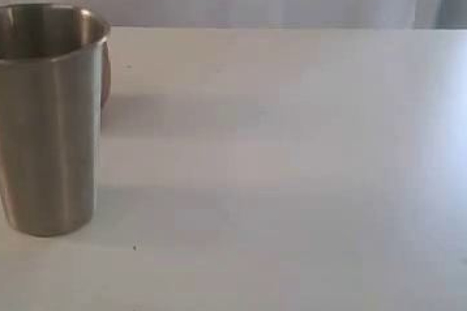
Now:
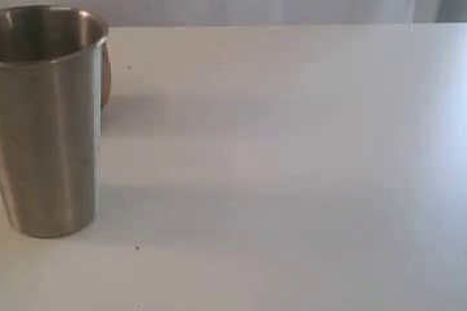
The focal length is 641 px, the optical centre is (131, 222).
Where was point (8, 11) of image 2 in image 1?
[9, 8]
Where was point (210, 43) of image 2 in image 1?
[210, 44]
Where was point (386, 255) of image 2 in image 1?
[383, 260]
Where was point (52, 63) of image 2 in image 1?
[53, 61]
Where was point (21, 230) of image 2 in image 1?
[18, 228]
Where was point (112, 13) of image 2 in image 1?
[113, 13]
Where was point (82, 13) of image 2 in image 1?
[84, 12]
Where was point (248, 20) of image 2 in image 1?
[249, 22]
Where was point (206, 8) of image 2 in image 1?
[207, 9]
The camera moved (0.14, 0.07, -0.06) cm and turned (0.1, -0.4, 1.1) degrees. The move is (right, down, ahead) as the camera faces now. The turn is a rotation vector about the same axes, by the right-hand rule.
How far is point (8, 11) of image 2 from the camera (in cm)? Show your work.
In image 1: (9, 8)
Lens distortion: small
With the camera's turn undone = (9, 8) rotated by (-0.1, 0.4, -1.1) degrees = (10, 12)
Shift in x = 10 - 8 = 2 px, too small to triangulate
Estimated depth ~ 38.6 cm
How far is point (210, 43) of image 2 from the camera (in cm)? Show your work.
In image 1: (210, 44)
Lens distortion: small
With the camera's turn undone = (210, 44) rotated by (-0.1, 0.4, -1.1) degrees = (211, 44)
Shift in x = 211 - 210 = 1 px, too small to triangulate
Estimated depth ~ 67.6 cm
